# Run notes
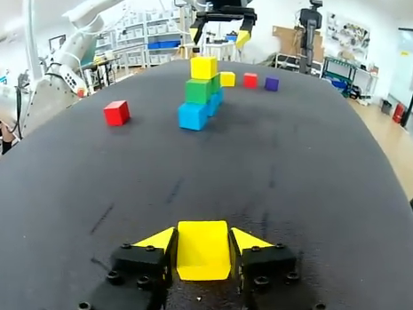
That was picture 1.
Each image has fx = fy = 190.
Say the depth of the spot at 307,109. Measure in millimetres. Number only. 327
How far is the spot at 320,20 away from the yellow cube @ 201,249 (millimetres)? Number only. 2753
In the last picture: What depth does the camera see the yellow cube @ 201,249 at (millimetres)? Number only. 89
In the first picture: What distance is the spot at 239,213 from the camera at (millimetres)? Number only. 144
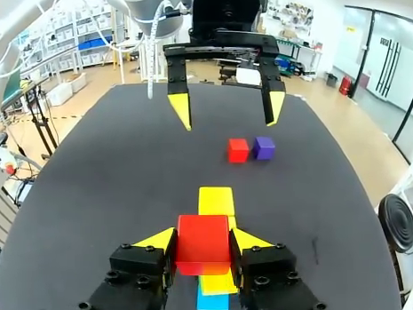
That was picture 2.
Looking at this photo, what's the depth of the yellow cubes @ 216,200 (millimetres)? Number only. 161
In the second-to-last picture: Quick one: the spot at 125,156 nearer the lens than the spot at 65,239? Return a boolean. false
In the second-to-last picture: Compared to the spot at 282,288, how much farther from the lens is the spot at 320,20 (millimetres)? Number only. 1554
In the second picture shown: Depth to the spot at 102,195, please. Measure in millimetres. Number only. 254
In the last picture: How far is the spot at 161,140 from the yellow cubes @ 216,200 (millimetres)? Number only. 231
